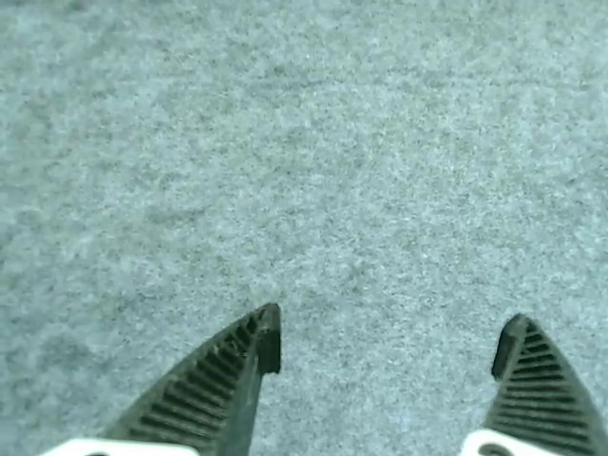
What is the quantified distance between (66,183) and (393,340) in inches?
5.34

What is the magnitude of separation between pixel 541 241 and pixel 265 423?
0.13m

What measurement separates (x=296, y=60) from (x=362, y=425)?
15.3 cm

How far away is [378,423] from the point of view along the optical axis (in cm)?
15.4

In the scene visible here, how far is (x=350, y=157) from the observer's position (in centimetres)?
17.9

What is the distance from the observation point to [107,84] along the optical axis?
17.3 cm

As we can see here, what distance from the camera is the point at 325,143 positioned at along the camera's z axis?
0.18 m

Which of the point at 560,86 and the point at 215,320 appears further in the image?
the point at 560,86

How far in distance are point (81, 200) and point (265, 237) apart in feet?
0.23

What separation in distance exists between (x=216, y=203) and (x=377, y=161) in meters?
0.07

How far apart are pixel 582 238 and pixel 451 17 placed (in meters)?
0.12

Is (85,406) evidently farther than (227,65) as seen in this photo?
No

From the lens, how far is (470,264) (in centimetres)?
17.5

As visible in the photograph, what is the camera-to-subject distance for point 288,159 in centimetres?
17.8

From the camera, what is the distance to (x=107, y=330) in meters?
0.15

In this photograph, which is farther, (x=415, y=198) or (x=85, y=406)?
(x=415, y=198)

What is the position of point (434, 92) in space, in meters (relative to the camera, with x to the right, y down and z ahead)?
(0.053, -0.061, 0.194)

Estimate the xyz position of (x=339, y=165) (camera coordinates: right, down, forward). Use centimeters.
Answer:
(0.9, -2.6, 17.7)

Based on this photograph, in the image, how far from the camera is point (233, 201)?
17.0cm

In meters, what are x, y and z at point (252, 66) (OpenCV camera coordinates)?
(-0.028, -0.071, 0.188)

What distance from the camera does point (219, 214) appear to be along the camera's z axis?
168mm
